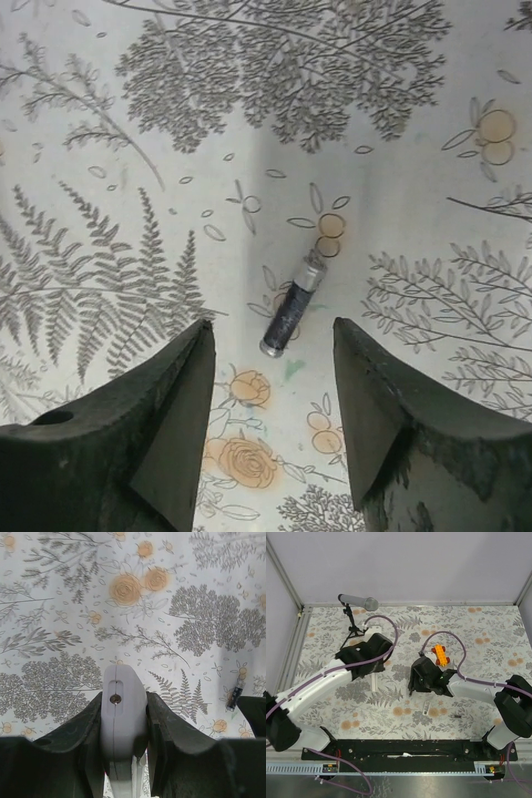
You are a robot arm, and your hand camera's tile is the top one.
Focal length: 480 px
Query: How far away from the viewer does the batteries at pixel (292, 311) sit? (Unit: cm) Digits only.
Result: 18.2
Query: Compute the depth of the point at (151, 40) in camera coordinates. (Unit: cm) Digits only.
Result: 18.0
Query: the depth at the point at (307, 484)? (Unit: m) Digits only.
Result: 0.208
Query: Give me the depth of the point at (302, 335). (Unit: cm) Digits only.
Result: 18.9
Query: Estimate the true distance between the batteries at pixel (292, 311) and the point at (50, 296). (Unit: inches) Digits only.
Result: 5.1
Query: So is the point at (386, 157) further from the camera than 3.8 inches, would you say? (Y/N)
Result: Y
